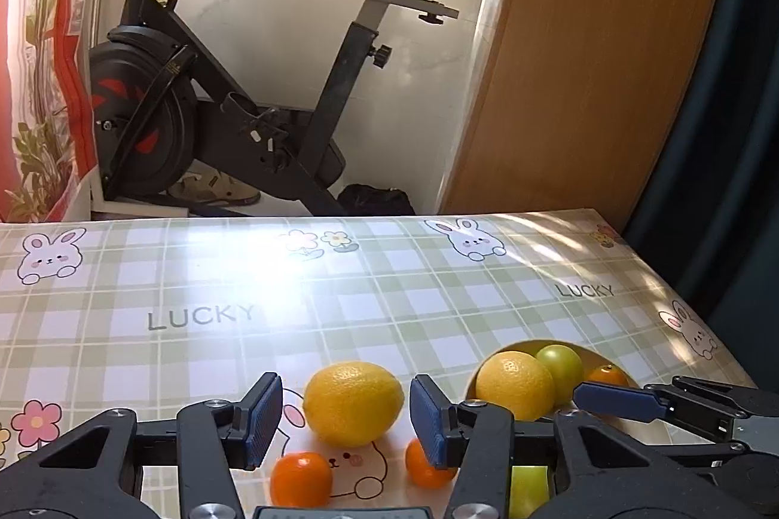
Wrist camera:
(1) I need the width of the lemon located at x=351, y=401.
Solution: 6.0 cm
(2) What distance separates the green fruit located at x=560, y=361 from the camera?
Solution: 30.2 cm
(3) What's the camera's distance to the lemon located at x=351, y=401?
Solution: 25.2 cm
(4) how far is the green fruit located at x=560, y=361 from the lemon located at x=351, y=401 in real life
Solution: 16.6 cm
